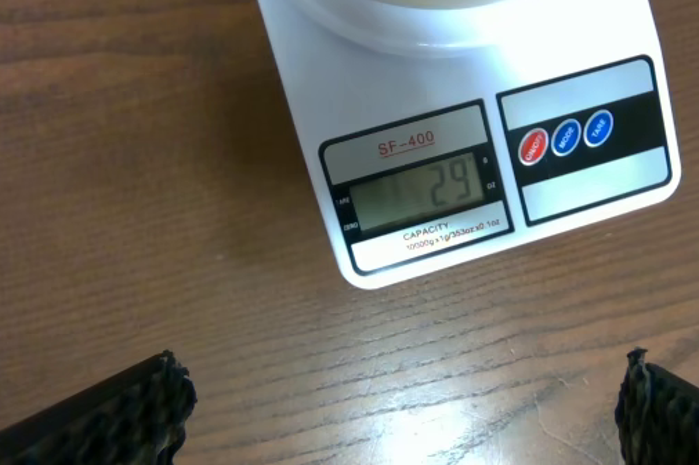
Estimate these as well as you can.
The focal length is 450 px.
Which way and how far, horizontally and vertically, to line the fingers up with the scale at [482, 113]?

Approximately 3.0 cm to the right and 3.6 cm up.

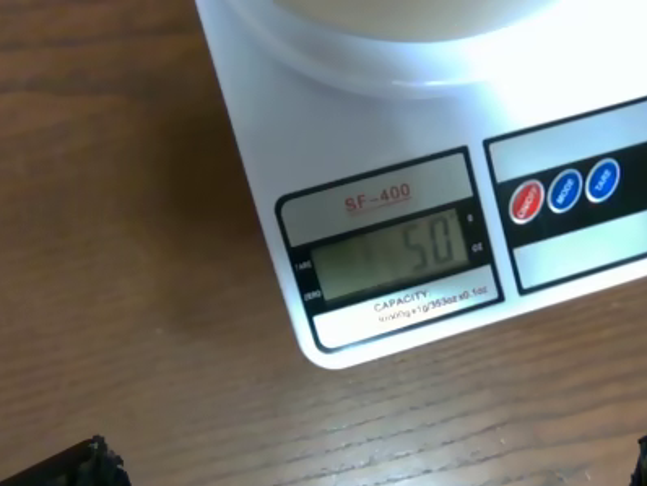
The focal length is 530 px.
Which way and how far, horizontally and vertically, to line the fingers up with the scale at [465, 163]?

Approximately 2.9 cm to the right and 3.4 cm up.

